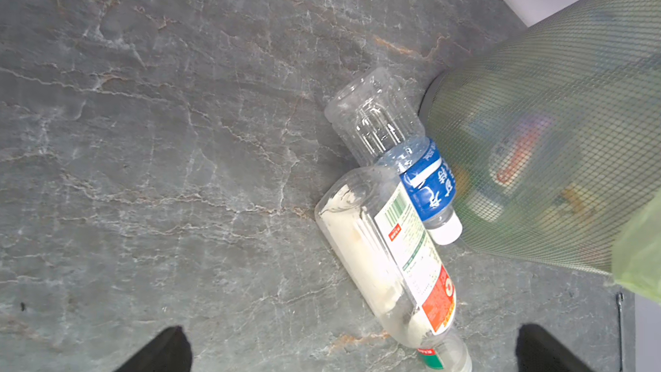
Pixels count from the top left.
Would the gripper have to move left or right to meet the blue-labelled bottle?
Right.
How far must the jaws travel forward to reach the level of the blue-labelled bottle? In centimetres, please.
17.8 centimeters.
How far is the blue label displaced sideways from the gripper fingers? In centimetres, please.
Right by 7.0 centimeters.
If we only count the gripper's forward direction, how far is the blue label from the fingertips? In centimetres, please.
17.2 centimeters.
